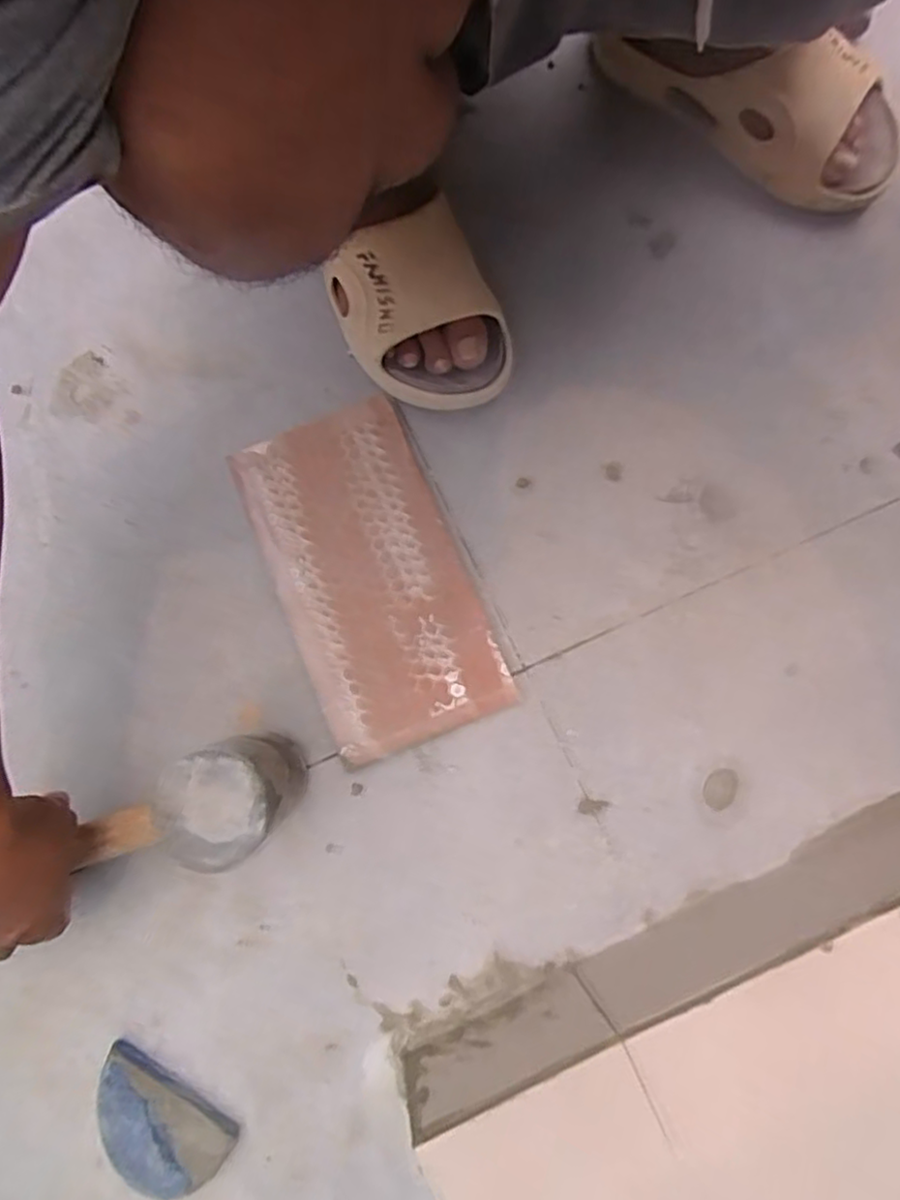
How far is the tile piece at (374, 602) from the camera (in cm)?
50.6
